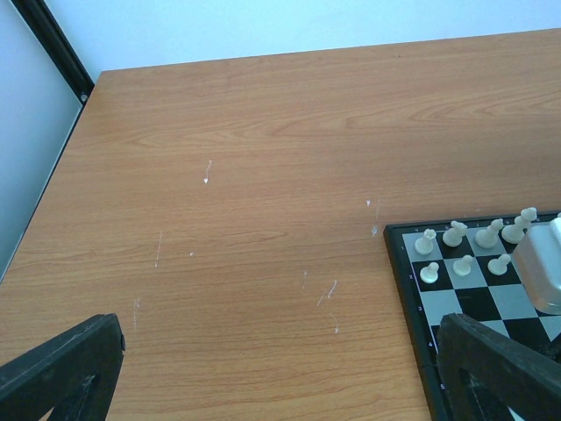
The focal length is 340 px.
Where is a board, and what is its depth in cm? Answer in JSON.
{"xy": [492, 298], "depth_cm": 31.0}
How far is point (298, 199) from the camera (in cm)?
41.5
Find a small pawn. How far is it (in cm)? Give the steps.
Location: (487, 236)
Edges: (478, 244), (502, 226)
Span in pixels = √((502 − 478)² + (244 − 226)²) = 30 px
True span ≈ 2.8 cm
Distance from the camera = focal length × true span ÷ span in pixels = 340 × 2.8 ÷ 30 = 31.7 cm
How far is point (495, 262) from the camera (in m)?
0.321
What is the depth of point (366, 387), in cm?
29.1
